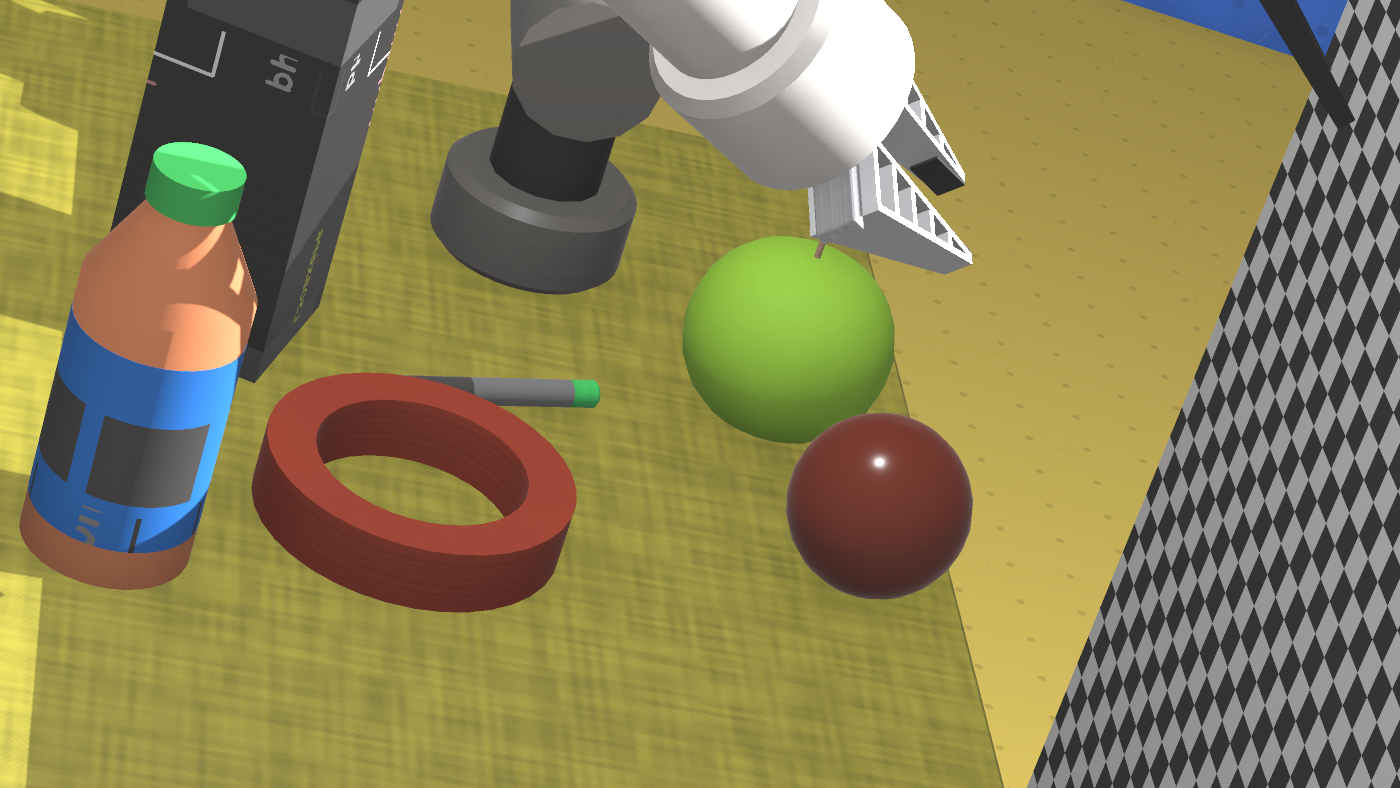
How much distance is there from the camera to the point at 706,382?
59.27 inches

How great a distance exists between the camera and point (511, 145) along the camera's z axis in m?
1.566

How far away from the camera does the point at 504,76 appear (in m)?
3.321

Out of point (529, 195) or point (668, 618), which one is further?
point (529, 195)

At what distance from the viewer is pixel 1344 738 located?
1590mm

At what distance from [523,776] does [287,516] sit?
13.5 cm

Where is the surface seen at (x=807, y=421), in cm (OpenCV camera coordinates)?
(4.0, 1.0, 150.0)

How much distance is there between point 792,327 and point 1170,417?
5.571 feet

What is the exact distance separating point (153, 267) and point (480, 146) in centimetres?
33.0

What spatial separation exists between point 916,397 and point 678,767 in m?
1.739

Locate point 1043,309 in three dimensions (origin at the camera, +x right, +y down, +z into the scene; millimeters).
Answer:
(275, -68, 3243)

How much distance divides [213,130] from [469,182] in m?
0.168

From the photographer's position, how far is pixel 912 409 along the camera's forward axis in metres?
3.043

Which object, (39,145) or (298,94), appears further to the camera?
(39,145)

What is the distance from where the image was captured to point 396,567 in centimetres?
135.9

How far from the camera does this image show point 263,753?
1275 mm

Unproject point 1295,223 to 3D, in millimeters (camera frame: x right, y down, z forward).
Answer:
(258, -74, 1750)

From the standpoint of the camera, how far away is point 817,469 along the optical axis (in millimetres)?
1426

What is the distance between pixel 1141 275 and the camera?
3346mm

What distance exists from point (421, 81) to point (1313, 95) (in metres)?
0.388
